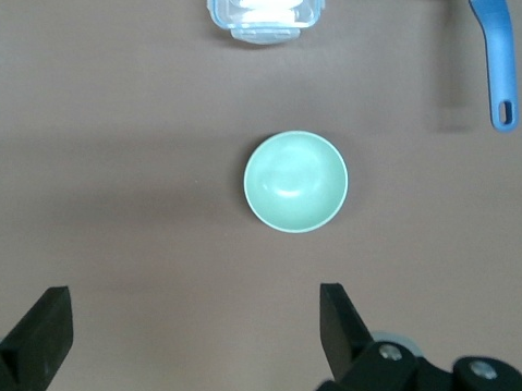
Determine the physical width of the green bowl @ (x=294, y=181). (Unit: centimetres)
13.6 cm
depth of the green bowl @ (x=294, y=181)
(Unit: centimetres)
58.9 cm
